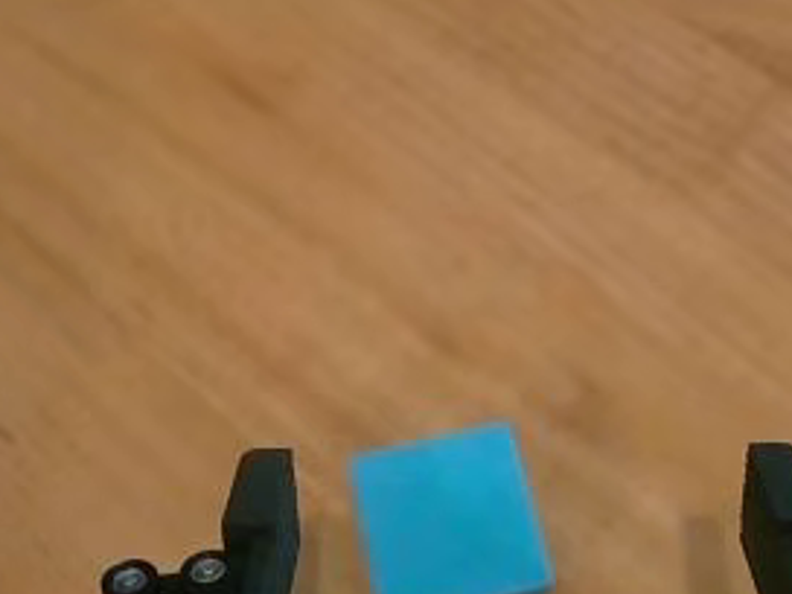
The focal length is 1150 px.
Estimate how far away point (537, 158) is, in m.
0.274
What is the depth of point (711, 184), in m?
0.270
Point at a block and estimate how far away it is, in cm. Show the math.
Location: (458, 569)
Endpoints: (368, 559), (537, 517)
Span in pixels = sqrt((537 - 368)^2 + (559 - 517)^2) = 174 px
True span ≈ 3.0 cm
Depth = focal length * true span / span in pixels = 1150 * 3.0 / 174 = 19.8 cm
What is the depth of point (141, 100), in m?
0.282
